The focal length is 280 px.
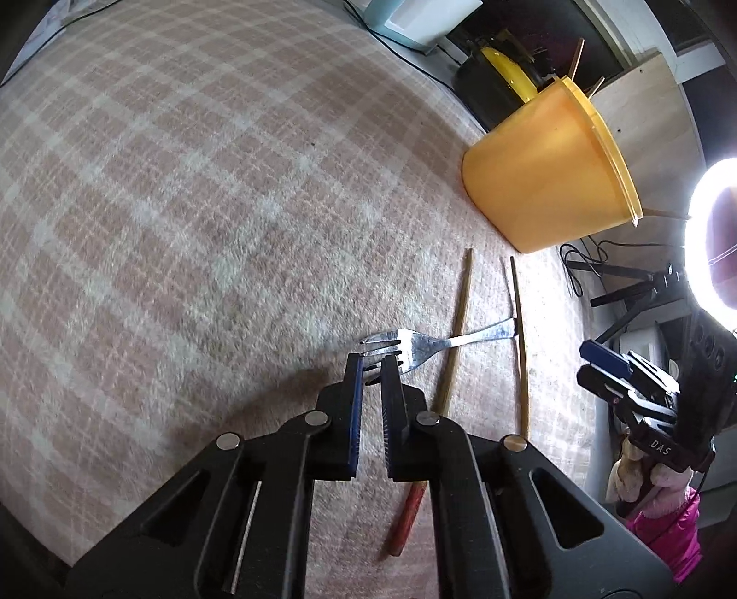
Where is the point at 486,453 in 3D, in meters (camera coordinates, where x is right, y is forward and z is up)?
(0.033, 0.065, -0.045)

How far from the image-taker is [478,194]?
22.9 cm

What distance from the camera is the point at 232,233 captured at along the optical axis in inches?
4.61

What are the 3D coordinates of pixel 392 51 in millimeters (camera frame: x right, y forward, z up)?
(30, 269, 309)

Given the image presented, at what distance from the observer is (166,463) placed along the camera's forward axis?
7.5 cm

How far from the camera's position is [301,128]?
15.4cm

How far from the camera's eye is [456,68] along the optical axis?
1.258 ft

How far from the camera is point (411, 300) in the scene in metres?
0.165

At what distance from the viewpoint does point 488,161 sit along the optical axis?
0.211m

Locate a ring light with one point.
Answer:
(709, 240)

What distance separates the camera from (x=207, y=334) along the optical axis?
0.101 meters

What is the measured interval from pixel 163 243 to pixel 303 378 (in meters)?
0.087

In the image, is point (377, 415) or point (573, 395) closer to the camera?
point (377, 415)

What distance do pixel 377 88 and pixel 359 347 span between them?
0.228 meters

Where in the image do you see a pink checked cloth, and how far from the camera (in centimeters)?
[184, 207], 10.6 centimeters

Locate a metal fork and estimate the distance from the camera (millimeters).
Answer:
[433, 343], 163 millimeters

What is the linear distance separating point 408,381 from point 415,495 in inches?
2.70

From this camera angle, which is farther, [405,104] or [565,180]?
[405,104]

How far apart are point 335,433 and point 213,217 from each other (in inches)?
4.12

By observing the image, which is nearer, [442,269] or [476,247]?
[442,269]
